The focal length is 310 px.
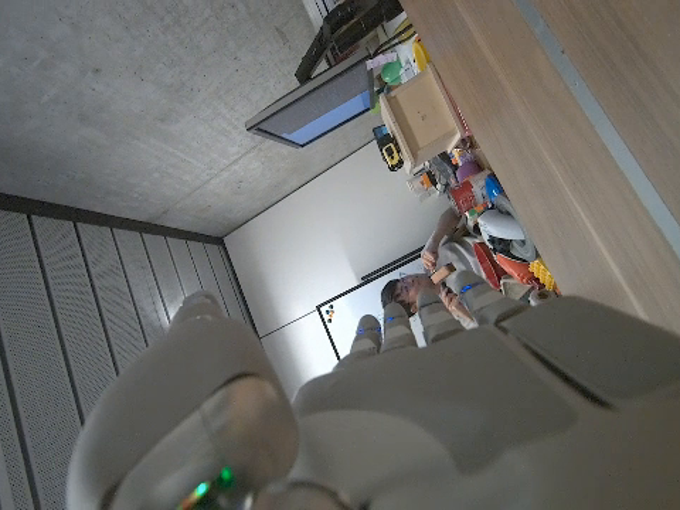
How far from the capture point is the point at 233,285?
2.50 m

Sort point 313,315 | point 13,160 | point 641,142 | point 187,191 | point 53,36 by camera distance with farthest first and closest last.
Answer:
point 313,315
point 187,191
point 13,160
point 53,36
point 641,142

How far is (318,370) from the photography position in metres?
2.35

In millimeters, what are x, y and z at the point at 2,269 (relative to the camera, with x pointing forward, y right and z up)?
(1082, -1317, -52)

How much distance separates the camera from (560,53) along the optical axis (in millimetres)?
287

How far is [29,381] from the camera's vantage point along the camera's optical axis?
101.3 centimetres

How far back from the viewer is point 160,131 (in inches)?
53.67

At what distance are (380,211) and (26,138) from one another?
1.89m

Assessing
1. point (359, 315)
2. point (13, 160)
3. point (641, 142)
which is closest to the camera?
point (641, 142)

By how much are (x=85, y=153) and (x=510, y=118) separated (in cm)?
157.3

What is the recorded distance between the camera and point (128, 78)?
1.09m

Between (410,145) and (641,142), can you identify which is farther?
(410,145)

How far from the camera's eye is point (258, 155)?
74.45 inches

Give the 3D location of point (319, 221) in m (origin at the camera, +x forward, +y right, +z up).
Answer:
(2.416, -0.170, 0.230)

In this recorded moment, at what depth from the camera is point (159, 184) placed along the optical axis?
1.66 m

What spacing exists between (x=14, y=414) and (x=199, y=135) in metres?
1.26

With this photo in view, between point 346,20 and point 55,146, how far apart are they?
1.20 metres

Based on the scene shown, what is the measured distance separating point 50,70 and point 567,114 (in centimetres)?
136.4

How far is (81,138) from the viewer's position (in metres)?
1.19

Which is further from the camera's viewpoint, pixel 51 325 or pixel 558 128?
pixel 51 325

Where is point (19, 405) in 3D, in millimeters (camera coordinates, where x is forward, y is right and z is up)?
(960, -1125, -486)

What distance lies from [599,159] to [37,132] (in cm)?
159.4
